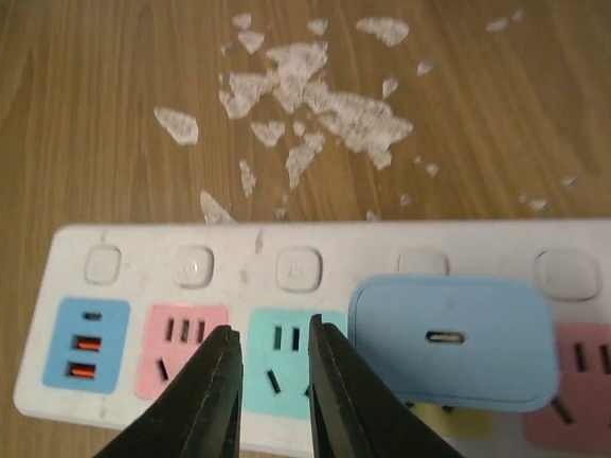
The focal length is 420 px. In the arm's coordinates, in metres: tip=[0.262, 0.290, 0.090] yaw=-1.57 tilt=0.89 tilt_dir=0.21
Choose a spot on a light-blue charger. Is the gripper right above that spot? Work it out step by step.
Light-blue charger: at (447, 340)
Going straight down, the gripper lands at: (312, 357)
Error right in the image ≈ 0.038 m
Error up in the image ≈ 0.001 m
Image right, in the arm's axes = (cos(yaw), sin(yaw)) = (cos(-1.57), sin(-1.57)) = (0.001, -1.000)
Image up, in the arm's axes = (-sin(yaw), cos(yaw)) = (1.000, 0.001)
Move = error right × image right + error up × image up = 0.038 × (0.001, -1.000) + 0.001 × (1.000, 0.001) = (0.001, -0.038) m
Goal = tip + move = (0.262, 0.290) + (0.001, -0.038) = (0.263, 0.252) m
Distance to move = √(0.001² + (-0.038)²) = 0.038 m
Lined up (within 0.02 m)? 0.038 ≥ 0.02, so no
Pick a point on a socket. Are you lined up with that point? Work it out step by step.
Socket: at (277, 359)
Going straight down, the gripper lands at: (312, 357)
Error right in the image ≈ -0.012 m
Error up in the image ≈ 0.000 m
Image right, in the arm's axes = (cos(yaw), sin(yaw)) = (cos(-1.57), sin(-1.57)) = (0.001, -1.000)
Image up, in the arm's axes = (-sin(yaw), cos(yaw)) = (1.000, 0.001)
Move = error right × image right + error up × image up = -0.012 × (0.001, -1.000) + 0.000 × (1.000, 0.001) = (0.000, 0.012) m
Goal = tip + move = (0.262, 0.290) + (0.000, 0.012) = (0.262, 0.302) m
Distance to move = √(0.000² + 0.012²) = 0.012 m
Lined up (within 0.02 m)? 0.012 < 0.02, so yes
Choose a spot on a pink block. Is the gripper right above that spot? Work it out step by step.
Pink block: at (177, 328)
Going straight down, the gripper lands at: (312, 357)
Error right in the image ≈ -0.050 m
Error up in the image ≈ 0.012 m
Image right, in the arm's axes = (cos(yaw), sin(yaw)) = (cos(-1.57), sin(-1.57)) = (0.001, -1.000)
Image up, in the arm's axes = (-sin(yaw), cos(yaw)) = (1.000, 0.001)
Move = error right × image right + error up × image up = -0.050 × (0.001, -1.000) + 0.012 × (1.000, 0.001) = (0.012, 0.050) m
Goal = tip + move = (0.262, 0.290) + (0.012, 0.050) = (0.274, 0.340) m
Distance to move = √(0.012² + 0.050²) = 0.051 m
Lined up (within 0.02 m)? 0.051 ≥ 0.02, so no
